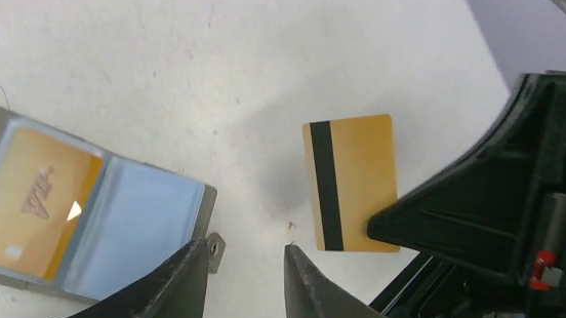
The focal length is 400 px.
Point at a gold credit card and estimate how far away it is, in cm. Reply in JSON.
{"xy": [349, 152], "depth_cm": 23.3}
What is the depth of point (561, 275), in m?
0.182
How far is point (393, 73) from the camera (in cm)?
44.2
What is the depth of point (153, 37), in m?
0.314
